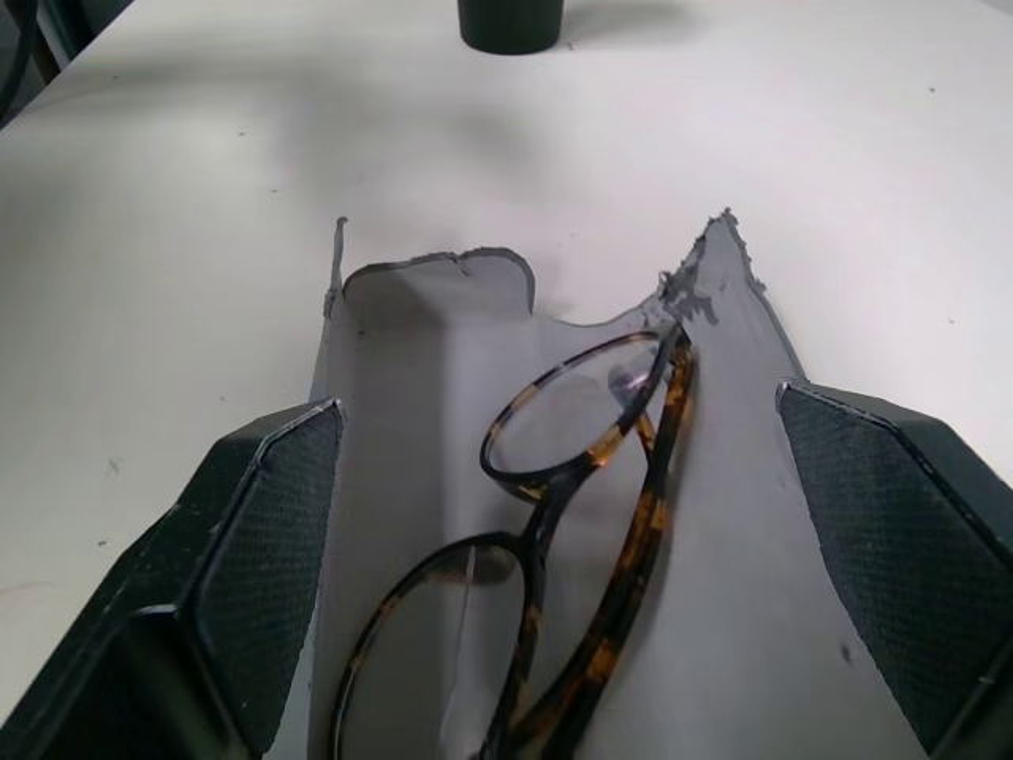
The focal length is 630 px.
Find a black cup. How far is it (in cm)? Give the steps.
Pixel: (508, 27)
Edge pixels: (461, 27), (559, 27)
Apparent span = 559 - 461 = 98 px
True span ≈ 5.5 cm
Depth = focal length * true span / apparent span = 630 * 5.5 / 98 = 35.4 cm
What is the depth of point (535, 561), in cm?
13.5
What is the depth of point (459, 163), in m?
0.256
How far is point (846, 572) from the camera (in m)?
0.082
